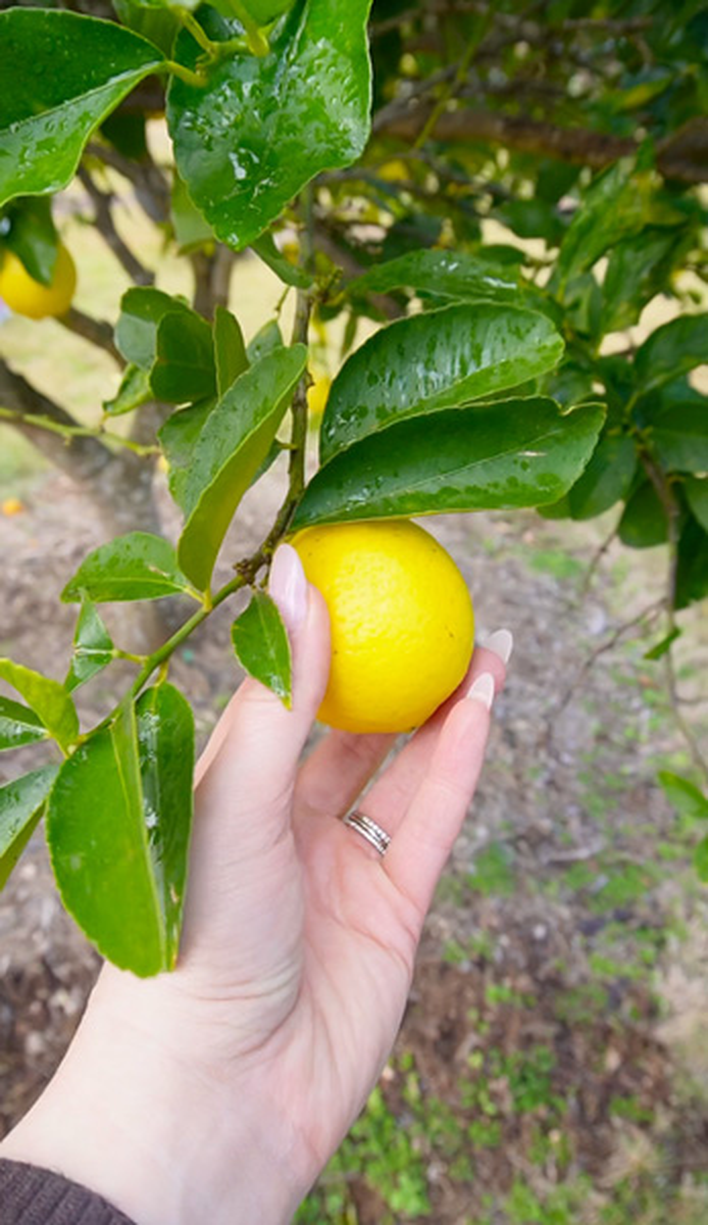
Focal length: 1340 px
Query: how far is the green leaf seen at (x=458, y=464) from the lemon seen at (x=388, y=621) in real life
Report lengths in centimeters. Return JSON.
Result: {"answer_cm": 5.3}
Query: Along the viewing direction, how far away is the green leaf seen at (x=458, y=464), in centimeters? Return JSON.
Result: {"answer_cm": 38.6}
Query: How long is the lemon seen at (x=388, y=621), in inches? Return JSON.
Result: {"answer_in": 2.5}
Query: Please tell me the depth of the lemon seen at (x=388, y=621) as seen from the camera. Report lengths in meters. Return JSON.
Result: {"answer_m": 0.405}
